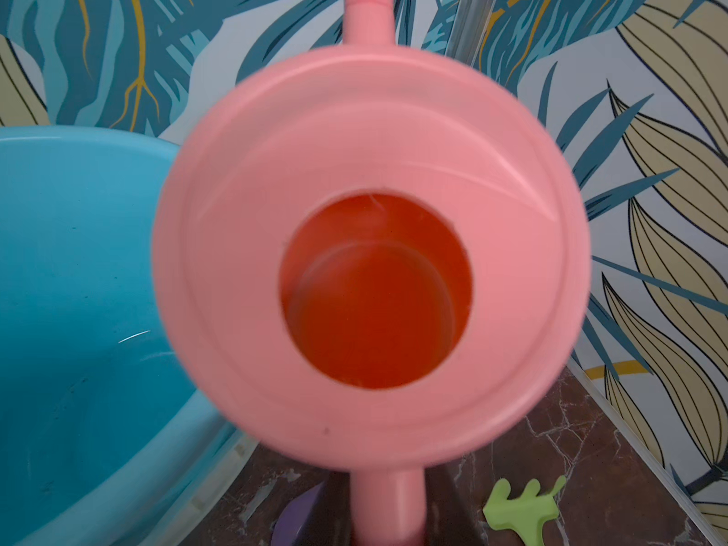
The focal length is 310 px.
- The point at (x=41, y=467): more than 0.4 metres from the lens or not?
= No
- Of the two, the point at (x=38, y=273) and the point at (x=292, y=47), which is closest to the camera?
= point at (x=38, y=273)
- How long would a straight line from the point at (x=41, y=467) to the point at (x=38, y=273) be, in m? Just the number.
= 0.13
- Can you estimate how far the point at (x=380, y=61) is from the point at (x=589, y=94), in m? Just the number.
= 0.39
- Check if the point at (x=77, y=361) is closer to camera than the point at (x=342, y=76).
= No
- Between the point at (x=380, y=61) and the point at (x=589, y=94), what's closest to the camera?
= point at (x=380, y=61)
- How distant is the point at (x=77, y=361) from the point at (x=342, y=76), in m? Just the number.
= 0.32
